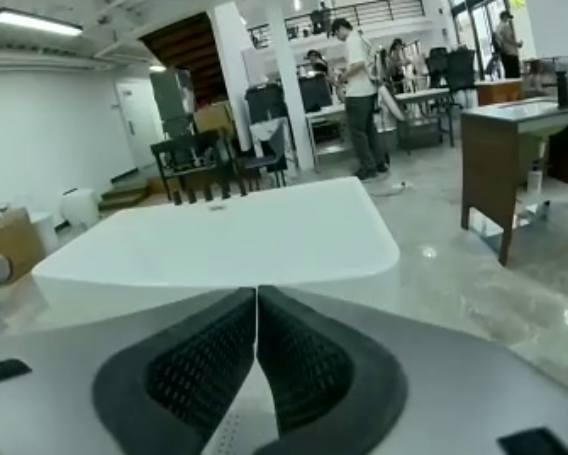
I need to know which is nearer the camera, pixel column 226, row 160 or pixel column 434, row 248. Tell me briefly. Pixel column 434, row 248 is nearer.
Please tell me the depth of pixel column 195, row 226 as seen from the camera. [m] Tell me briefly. Approximately 1.10 metres.
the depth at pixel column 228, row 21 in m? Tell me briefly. Maybe 3.29 metres.
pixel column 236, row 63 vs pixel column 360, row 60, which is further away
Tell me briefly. Pixel column 236, row 63, it's more distant.
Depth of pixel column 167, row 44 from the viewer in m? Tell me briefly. About 3.39 metres from the camera.
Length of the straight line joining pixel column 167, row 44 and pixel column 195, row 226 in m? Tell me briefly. ~4.18 metres
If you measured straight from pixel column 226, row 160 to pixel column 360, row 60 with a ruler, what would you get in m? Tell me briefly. Around 2.19 metres, point to point.
